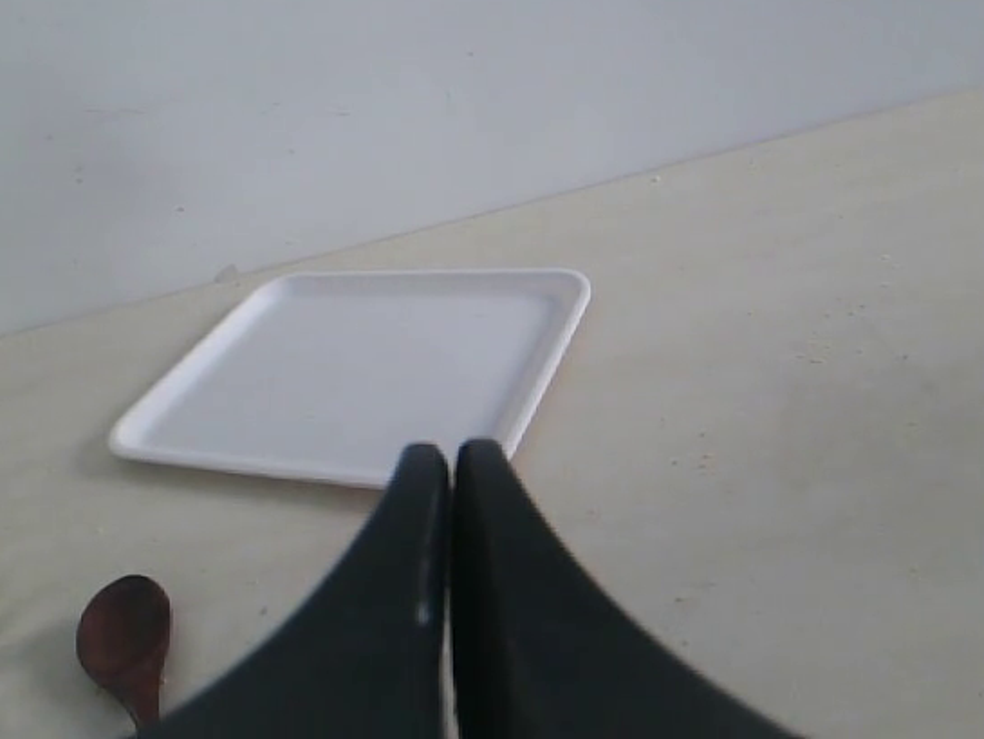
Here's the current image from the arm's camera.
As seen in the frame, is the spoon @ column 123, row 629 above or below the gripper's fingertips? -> below
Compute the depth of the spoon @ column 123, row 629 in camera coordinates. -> 38.8 cm
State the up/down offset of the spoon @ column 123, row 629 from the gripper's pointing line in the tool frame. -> down 21.0 cm
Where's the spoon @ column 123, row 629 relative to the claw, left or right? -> left
